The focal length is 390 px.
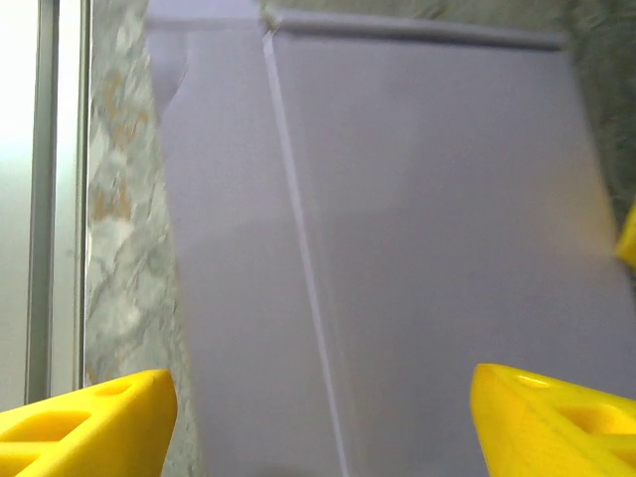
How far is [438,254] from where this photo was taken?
0.436 ft

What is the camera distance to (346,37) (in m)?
0.137

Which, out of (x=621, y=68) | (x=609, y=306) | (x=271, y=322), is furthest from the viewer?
(x=621, y=68)

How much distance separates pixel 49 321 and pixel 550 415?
18.3 centimetres

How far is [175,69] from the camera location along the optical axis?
0.118 m

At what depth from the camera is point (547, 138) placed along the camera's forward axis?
16.1 centimetres

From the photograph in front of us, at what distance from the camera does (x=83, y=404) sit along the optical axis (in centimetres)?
7.3

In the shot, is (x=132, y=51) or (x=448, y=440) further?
(x=132, y=51)

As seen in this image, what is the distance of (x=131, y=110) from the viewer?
18.1 centimetres

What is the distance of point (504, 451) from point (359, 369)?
4.5 centimetres

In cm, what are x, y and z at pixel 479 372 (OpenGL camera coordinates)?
(3.7, -3.1, -9.0)

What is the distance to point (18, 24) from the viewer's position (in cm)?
18.0

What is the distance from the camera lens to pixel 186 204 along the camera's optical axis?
11.0 centimetres

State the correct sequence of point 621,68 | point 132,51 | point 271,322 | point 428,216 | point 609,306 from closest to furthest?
point 271,322 < point 428,216 < point 609,306 < point 132,51 < point 621,68

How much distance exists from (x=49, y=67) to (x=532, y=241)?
225mm

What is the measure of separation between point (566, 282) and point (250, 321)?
123mm

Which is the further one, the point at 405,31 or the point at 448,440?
the point at 405,31

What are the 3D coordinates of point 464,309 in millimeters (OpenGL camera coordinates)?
(50, -24, -132)

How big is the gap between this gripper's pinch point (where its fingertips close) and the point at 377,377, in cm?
3.0

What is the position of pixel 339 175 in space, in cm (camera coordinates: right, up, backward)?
(0.6, 2.1, -12.6)

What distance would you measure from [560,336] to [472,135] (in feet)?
0.272

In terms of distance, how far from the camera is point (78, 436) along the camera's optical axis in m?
0.062

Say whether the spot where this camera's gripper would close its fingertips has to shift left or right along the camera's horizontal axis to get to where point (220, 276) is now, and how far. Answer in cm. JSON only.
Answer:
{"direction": "left", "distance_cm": 2.9}

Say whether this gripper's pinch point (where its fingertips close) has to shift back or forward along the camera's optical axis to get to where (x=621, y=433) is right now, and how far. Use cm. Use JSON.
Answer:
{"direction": "back", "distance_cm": 3.0}

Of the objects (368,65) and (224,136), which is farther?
(368,65)

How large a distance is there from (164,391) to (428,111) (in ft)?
0.409

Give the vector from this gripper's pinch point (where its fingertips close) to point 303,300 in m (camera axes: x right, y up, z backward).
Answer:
(-0.006, 0.017, -0.021)
